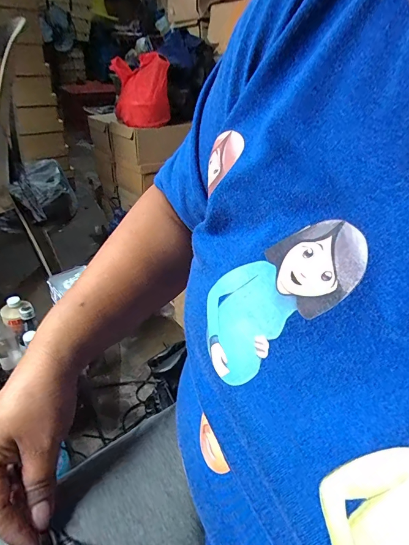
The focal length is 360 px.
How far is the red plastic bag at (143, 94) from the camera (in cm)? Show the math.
Edges: (143, 53), (143, 128)
Actual span ≈ 21.9 cm
Span in the image = 128 - 53 = 75 px
Distance from the camera = focal length * actual span / span in the image = 360 * 21.9 / 75 = 105.1 cm
